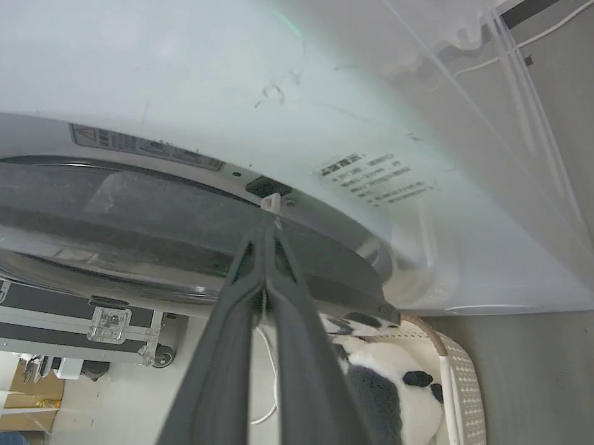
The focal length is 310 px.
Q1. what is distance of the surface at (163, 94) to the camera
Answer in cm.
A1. The depth is 8.8 cm.

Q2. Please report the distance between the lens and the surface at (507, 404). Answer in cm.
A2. Somewhere near 46.1 cm.

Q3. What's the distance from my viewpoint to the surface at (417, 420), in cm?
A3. About 43.6 cm from the camera.

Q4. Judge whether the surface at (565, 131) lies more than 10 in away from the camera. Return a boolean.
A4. True

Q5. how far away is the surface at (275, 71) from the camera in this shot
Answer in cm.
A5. The camera is 8.1 cm from the surface at (275, 71).

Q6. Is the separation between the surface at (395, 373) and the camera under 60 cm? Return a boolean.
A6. True

